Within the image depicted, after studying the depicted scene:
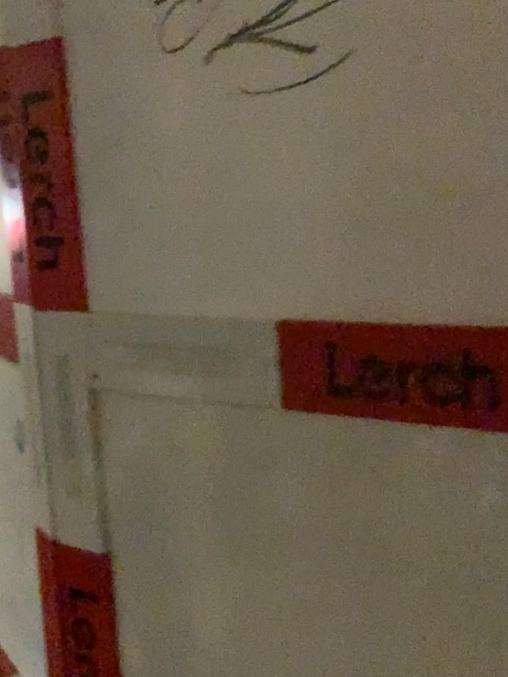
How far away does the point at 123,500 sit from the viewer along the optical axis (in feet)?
7.02

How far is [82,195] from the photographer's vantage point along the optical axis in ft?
6.89

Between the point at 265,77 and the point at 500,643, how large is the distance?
3.07ft

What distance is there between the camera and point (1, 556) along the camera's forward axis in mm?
2774

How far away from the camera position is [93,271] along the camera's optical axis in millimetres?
2108

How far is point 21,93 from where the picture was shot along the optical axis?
2.15 metres

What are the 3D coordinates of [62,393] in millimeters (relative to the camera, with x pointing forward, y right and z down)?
(2204, -389, 112)

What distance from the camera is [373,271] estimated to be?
5.46 ft

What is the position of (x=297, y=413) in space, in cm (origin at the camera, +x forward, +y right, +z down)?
(179, 7, 12)

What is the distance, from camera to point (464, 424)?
1.58 meters

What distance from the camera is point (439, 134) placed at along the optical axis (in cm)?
156

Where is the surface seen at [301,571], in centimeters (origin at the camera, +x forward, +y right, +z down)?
(185, 8, 40)

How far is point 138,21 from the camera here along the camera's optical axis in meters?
1.92
